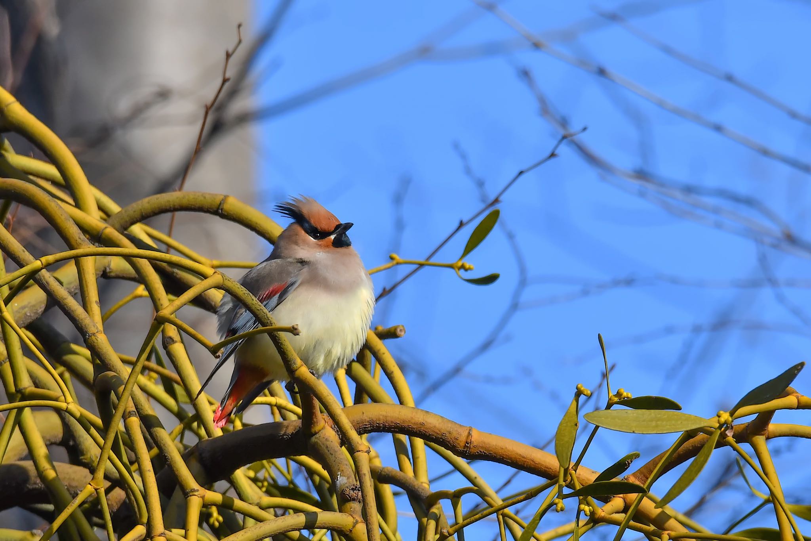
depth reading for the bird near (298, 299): 94 cm
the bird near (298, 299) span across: 9 cm
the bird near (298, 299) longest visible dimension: 16 cm
